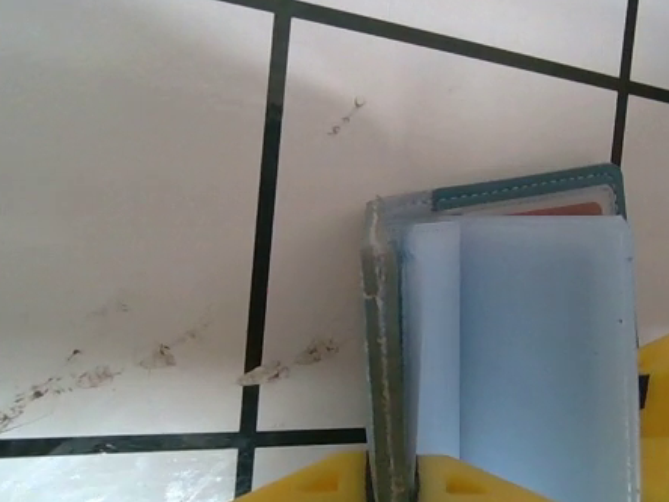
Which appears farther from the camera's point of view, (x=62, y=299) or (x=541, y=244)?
(x=62, y=299)

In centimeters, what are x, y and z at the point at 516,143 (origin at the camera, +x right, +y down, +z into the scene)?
(4.9, -2.9, 15.7)

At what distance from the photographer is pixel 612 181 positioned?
0.545 feet

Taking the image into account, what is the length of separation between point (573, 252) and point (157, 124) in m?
0.09

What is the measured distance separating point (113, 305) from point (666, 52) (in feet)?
0.55

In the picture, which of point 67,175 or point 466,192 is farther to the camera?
point 466,192

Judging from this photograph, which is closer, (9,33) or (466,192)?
(9,33)

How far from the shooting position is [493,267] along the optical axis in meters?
0.11

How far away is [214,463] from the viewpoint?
0.14 meters

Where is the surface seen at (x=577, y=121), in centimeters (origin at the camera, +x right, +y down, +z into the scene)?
(6.8, -3.6, 16.2)

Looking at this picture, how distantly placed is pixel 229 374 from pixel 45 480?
0.141ft

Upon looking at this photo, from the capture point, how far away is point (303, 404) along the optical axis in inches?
5.66

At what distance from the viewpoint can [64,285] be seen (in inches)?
5.02

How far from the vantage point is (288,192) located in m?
0.14

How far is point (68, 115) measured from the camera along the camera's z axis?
0.13 m

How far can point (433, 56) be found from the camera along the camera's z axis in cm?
14.9

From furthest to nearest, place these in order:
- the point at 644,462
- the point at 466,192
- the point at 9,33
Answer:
the point at 466,192 > the point at 9,33 > the point at 644,462

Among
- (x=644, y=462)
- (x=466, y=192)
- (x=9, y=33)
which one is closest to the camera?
(x=644, y=462)

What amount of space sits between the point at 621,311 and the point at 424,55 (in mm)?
82

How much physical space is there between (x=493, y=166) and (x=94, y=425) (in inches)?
4.47

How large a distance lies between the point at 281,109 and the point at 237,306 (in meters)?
0.05

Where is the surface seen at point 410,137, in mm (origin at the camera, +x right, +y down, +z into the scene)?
(19, -28, 148)

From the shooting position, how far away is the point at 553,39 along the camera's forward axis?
15.9 centimetres
